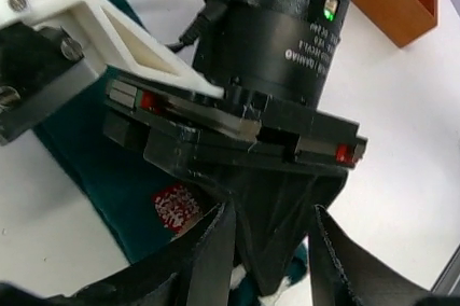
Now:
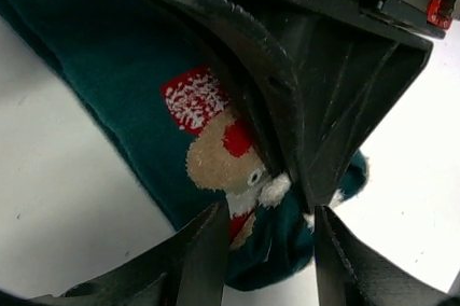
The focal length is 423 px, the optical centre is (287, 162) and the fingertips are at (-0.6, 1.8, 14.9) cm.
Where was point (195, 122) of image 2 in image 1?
[176, 222]
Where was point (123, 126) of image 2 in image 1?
[122, 225]
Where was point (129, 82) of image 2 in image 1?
[129, 193]
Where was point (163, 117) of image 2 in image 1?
[152, 218]
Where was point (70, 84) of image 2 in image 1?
[87, 194]
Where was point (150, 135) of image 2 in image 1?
[141, 231]
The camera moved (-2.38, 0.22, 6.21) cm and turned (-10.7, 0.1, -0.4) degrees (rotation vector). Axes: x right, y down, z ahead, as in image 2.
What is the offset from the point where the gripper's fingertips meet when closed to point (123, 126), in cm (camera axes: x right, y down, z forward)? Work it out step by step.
Match in image 1: (122, 225)
Lens distortion: small, but there's too little parallax to triangulate reliably
Estimated depth: about 14.5 cm
Right of the camera = (x - centre x) * depth / focal length = (123 - 287) * 14.5 / 423 = -5.6 cm
Down from the camera = (y - centre y) * depth / focal length = (126 - 162) * 14.5 / 423 = -1.2 cm
Offset = (right, down, depth) - fingertips = (-5.6, -1.2, 14.5) - (-0.6, 1.8, 14.9) = (-5.0, -3.0, -0.4) cm
If I closed now, would that point be between the fingertips? no
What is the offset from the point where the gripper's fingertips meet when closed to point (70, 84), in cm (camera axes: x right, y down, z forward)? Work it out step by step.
Match in image 1: (87, 194)
Lens distortion: small
With the camera's turn undone = (87, 194) rotated by (10.7, -0.1, 0.4) degrees = (85, 113)
Disparity in y = 113 - 84 = 29 px
Pixels from centre = 113 - 162 = -49 px
Depth = (focal length * move down - pixels from centre * move ahead) / disparity = (423 * 0.22 - (-49) * 6.21) / 29 = (93.06 - (-304.29)) / 29 = 397.35 / 29 = 13.7 cm
Right of the camera = (x - centre x) * depth / focal length = (70 - 287) * 13.7 / 423 = -7.0 cm
Down from the camera = (y - centre y) * depth / focal length = (84 - 162) * 13.7 / 423 = -2.5 cm
Offset = (right, down, depth) - fingertips = (-7.0, -2.5, 13.7) - (-0.6, 1.8, 14.9) = (-6.4, -4.3, -1.2) cm
If I closed now, would that point be between the fingertips? no
